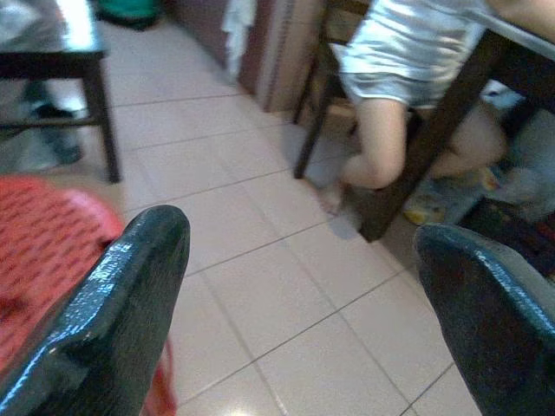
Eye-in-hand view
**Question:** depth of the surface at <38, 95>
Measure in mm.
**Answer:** It's about 1010mm away.

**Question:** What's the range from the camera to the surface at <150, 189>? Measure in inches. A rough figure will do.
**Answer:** Depth: 43in.

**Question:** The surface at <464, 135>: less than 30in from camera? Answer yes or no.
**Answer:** No.

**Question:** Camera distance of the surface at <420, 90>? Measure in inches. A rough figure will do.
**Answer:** Around 38in.

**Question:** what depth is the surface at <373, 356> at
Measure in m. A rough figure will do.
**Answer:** Depth: 0.90m.

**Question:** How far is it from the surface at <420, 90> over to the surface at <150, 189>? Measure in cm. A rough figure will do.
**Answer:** Just about 84cm.

